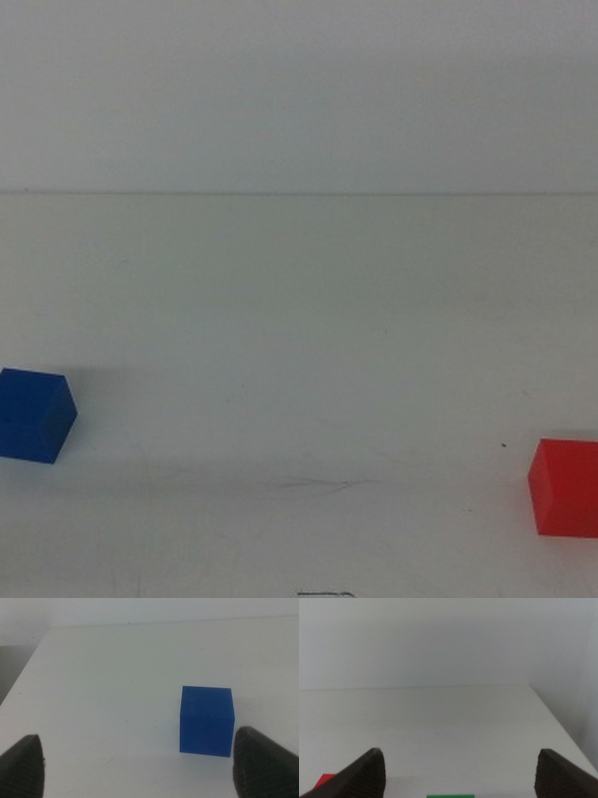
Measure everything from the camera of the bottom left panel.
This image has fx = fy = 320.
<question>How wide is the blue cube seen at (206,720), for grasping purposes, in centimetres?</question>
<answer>5.0 centimetres</answer>
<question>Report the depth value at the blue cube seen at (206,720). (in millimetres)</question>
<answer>303 millimetres</answer>
